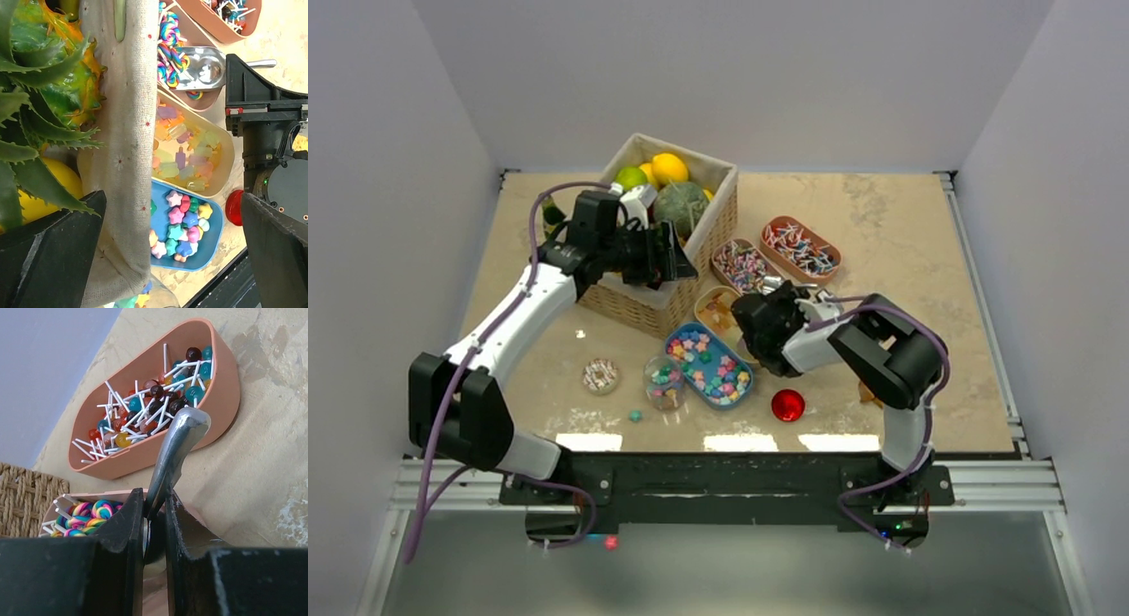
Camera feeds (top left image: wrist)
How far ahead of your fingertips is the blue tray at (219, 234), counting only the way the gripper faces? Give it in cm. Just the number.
8.0

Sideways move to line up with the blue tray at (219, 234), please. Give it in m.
right 0.059

